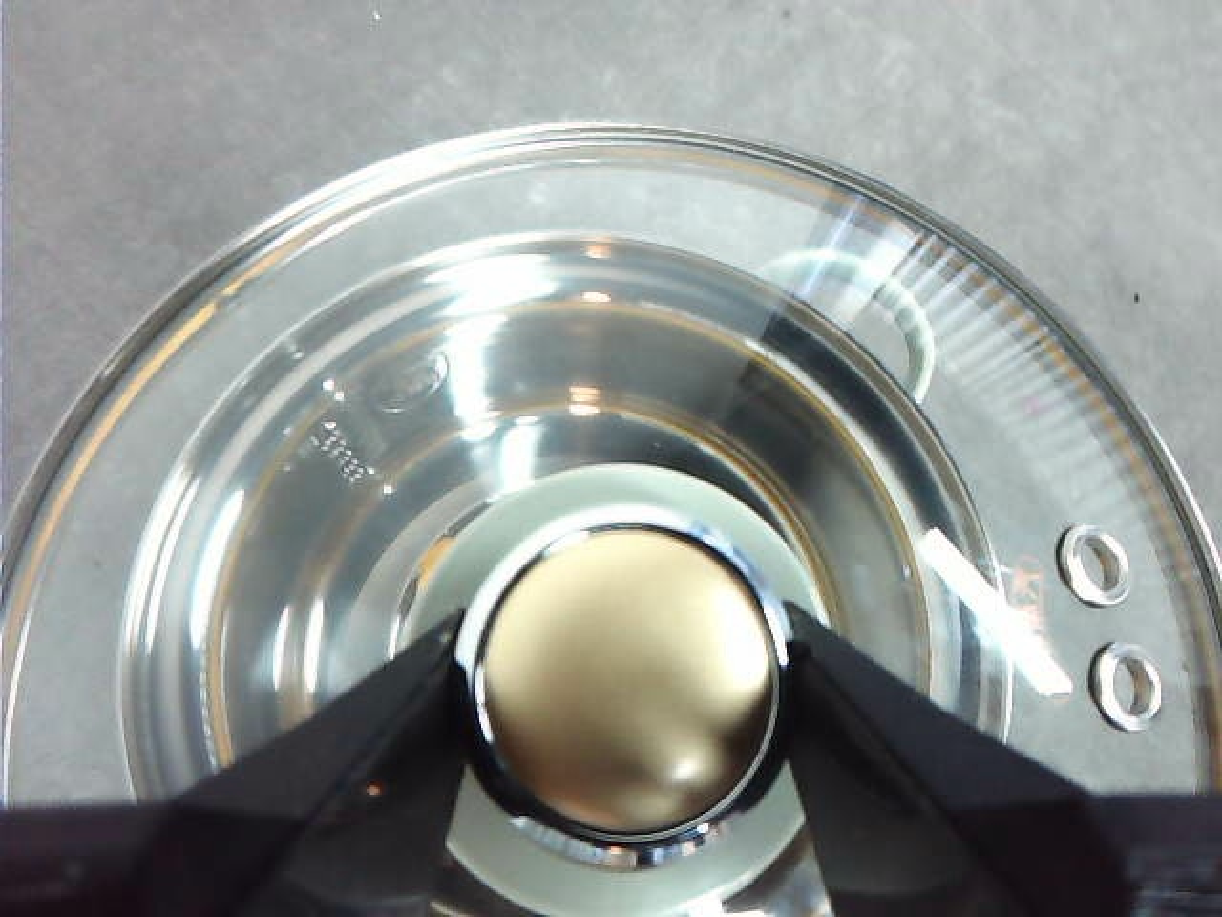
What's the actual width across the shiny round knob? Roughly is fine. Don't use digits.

Four centimetres.

